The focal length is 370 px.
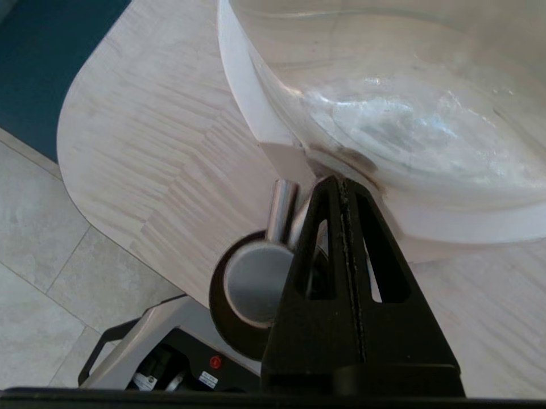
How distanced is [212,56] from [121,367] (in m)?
0.76

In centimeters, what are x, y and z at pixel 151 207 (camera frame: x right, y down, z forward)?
(-13.0, 0.3, 40.7)

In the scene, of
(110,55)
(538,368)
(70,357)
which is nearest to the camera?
(538,368)

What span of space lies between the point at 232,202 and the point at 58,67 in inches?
30.70

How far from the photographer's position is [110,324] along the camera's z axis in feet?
3.88

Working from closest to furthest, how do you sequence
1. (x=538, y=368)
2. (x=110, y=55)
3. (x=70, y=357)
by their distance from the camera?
(x=538, y=368) → (x=110, y=55) → (x=70, y=357)

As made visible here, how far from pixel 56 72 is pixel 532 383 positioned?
42.24 inches

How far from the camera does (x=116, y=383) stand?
2.864ft

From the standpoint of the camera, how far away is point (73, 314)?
4.003 ft

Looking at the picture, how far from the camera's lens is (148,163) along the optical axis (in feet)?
1.38

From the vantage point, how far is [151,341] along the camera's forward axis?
878mm

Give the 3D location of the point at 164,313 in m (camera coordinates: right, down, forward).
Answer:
(-0.253, 0.256, 0.884)

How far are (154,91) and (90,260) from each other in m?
0.98

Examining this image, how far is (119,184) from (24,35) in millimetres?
816

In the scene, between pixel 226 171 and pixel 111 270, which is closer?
pixel 226 171

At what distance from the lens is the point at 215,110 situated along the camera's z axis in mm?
413

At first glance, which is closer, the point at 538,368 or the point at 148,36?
the point at 538,368

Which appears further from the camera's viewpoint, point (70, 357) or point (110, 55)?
point (70, 357)

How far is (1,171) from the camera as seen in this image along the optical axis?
140.8cm

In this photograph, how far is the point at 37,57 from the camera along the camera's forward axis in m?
0.94

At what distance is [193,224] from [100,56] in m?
0.25

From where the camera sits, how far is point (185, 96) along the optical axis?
0.43 m

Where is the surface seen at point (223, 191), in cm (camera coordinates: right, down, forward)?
(-5.1, -1.4, 39.0)
